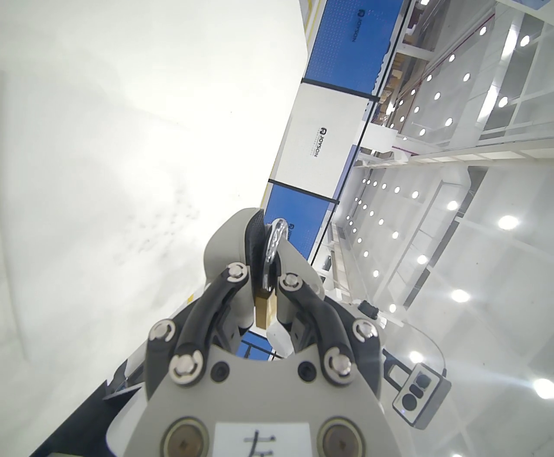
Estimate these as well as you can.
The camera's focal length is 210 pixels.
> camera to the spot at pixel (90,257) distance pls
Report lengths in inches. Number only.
6.5
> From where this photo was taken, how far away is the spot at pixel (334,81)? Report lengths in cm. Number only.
261.7
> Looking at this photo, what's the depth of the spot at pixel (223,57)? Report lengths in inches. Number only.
8.9
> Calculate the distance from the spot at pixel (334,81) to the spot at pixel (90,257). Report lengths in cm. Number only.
328.7
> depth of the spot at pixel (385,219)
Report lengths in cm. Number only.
1003.2
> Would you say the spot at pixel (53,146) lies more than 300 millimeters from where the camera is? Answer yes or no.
No.
